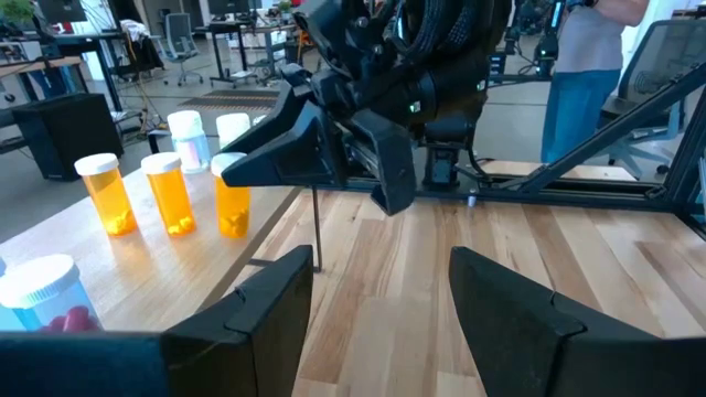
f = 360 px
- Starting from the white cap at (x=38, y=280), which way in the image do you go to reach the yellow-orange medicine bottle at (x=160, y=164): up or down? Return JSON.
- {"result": "up"}
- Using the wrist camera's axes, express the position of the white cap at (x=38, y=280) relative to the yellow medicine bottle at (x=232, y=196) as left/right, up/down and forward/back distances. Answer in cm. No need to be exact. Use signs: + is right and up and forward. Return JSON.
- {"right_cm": -4, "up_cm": -4, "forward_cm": -12}
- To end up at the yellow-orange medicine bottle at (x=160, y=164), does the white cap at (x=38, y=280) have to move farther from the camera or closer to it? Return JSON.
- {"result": "farther"}
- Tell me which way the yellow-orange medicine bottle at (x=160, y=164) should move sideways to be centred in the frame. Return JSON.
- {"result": "right"}
